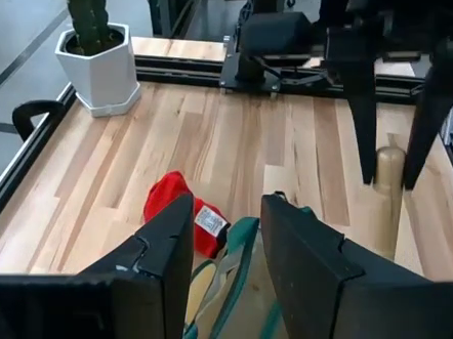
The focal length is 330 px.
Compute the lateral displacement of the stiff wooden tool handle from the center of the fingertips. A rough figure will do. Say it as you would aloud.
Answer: right one hundred two millimetres
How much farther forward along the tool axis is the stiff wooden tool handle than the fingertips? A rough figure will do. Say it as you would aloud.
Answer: eighty-one millimetres
